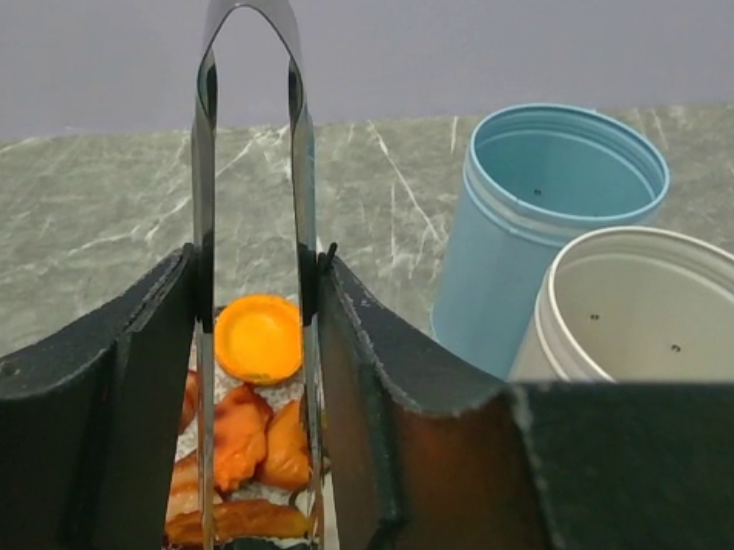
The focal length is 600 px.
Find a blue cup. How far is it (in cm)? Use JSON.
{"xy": [553, 172], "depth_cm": 39.6}
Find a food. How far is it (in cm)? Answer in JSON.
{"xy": [284, 469], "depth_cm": 32.5}
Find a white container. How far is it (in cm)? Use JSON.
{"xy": [639, 303], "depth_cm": 30.9}
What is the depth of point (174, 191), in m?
0.552
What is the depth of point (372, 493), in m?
0.065
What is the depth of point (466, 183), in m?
0.340
